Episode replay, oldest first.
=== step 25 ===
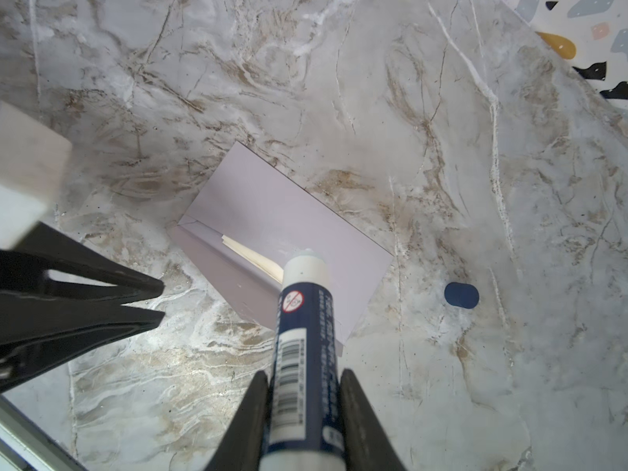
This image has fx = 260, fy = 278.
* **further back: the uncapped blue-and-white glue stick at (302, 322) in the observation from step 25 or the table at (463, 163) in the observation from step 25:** the table
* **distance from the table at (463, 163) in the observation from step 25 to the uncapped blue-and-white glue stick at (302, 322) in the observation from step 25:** 32 cm
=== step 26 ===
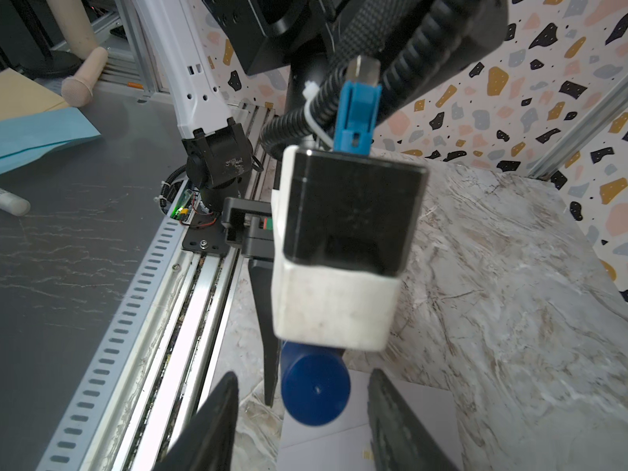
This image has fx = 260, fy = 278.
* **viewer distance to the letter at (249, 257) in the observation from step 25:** 29 cm
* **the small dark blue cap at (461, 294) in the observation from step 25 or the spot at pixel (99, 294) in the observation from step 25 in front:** the spot at pixel (99, 294) in the observation from step 25
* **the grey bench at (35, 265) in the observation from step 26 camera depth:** 35 cm
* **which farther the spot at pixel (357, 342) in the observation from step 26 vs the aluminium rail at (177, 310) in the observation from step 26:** the aluminium rail at (177, 310) in the observation from step 26
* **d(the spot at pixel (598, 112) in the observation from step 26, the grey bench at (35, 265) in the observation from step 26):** 109 cm
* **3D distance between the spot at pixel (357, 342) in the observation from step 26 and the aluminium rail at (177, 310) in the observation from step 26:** 36 cm
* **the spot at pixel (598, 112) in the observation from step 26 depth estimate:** 61 cm
